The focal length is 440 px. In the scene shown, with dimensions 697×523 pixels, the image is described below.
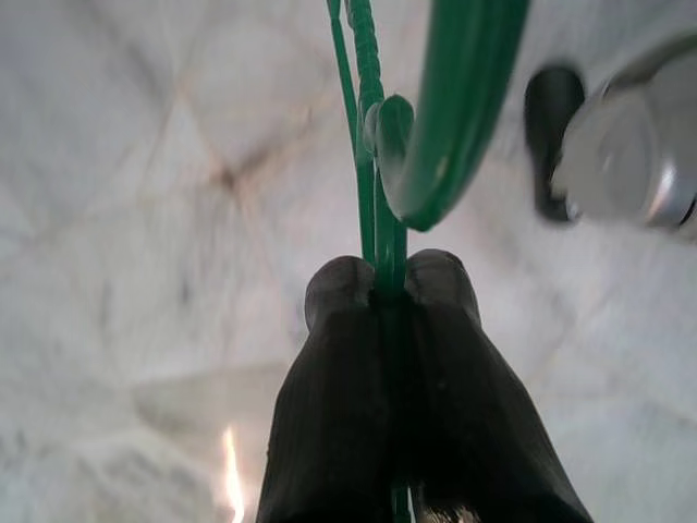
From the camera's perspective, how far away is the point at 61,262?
2.718ft

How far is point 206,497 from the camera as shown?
869 millimetres

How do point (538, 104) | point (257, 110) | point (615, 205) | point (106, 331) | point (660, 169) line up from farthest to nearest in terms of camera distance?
1. point (106, 331)
2. point (257, 110)
3. point (538, 104)
4. point (615, 205)
5. point (660, 169)

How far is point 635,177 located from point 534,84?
13.33 inches

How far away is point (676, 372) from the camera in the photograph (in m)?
0.589

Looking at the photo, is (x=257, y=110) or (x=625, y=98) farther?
(x=257, y=110)

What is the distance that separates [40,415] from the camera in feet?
2.959

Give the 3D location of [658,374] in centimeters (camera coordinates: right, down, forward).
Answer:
(43.1, 15.1, 59.6)

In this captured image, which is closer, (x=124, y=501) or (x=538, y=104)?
(x=538, y=104)

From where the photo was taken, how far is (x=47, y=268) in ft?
2.762

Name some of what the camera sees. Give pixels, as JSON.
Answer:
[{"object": "green wire hanger", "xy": [436, 131]}]

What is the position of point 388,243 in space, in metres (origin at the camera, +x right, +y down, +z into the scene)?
(0.009, -0.004, 0.090)

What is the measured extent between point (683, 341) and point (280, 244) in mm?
579

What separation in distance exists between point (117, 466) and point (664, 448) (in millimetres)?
985

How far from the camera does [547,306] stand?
1.999ft

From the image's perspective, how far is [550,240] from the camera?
586 mm

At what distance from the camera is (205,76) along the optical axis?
61.8 cm

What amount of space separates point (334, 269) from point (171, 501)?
1001 millimetres
